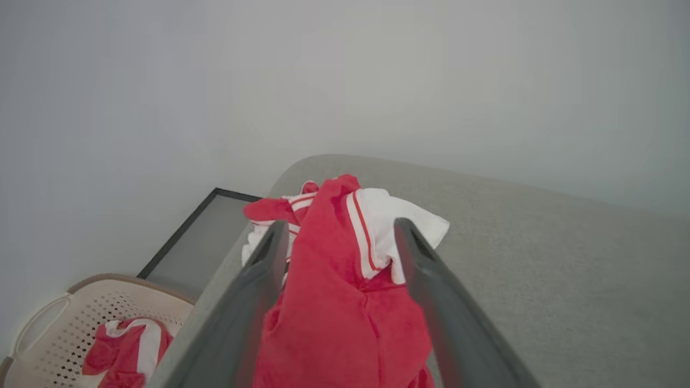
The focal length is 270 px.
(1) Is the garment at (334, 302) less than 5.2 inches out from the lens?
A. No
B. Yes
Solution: A. No
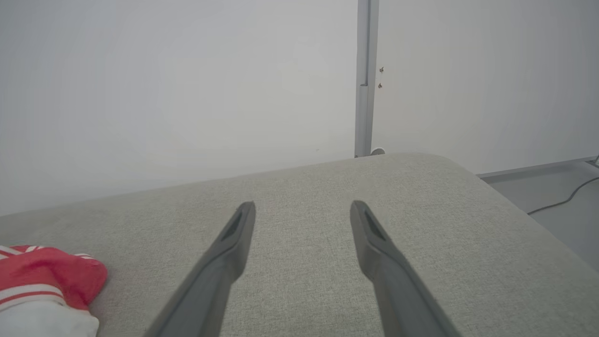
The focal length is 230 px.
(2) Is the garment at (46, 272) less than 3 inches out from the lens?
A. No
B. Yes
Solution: A. No
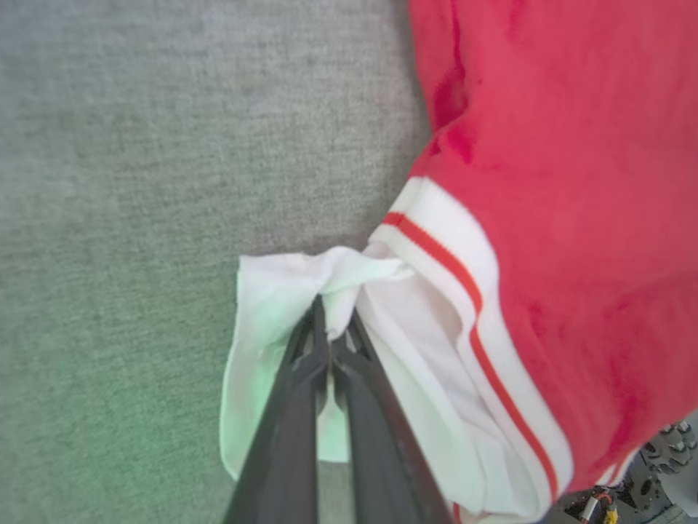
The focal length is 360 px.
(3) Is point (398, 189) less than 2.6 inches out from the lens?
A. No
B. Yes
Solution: A. No
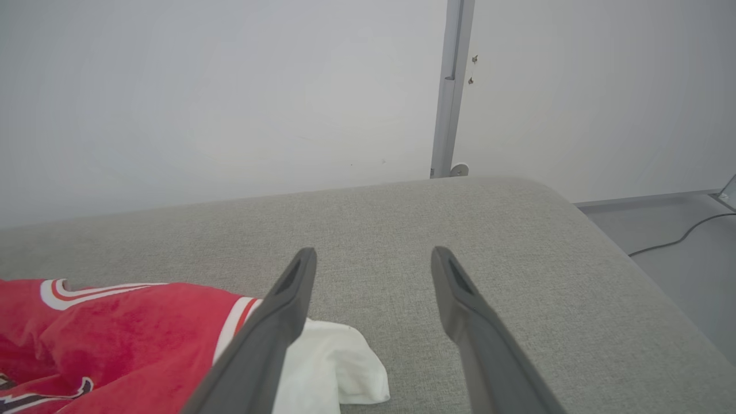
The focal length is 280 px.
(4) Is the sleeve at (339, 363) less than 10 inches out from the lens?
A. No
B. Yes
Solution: B. Yes
